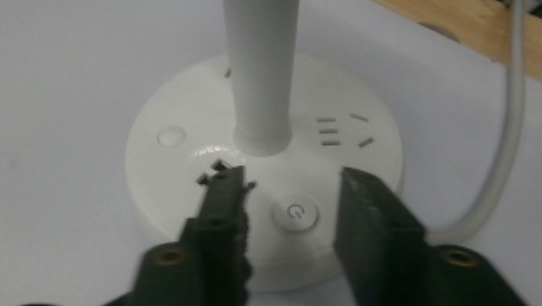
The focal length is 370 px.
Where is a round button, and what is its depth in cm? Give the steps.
Pixel: (294, 208)
Edge pixels: (274, 213), (318, 213)
Size in the image = 318 - 274 = 44 px
True size ~ 1.6 cm
Depth = focal length * true size / size in the image = 370 * 1.6 / 44 = 13.5 cm
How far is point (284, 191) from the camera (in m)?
0.14
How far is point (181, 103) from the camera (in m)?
0.17
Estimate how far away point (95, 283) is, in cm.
15.2
